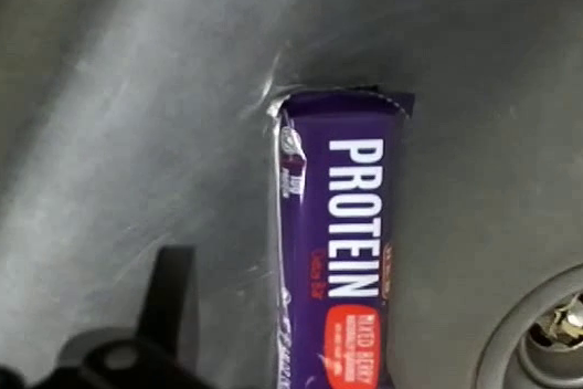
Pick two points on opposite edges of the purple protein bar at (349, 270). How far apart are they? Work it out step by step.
True size ≈ 3.8 cm
Edges: (280, 268), (390, 272)
Size in the image = √((390 − 280)² + (272 − 268)²) = 110 px
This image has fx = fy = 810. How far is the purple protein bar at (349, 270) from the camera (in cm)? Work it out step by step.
Distance = focal length × true size / size in the image = 810 × 3.8 / 110 = 28.0 cm
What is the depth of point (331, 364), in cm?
28.6
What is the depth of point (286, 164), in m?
0.264
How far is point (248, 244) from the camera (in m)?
0.287
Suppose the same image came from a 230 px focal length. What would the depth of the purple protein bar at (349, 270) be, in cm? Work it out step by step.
Distance = focal length × true size / size in the image = 230 × 3.8 / 110 = 7.9 cm
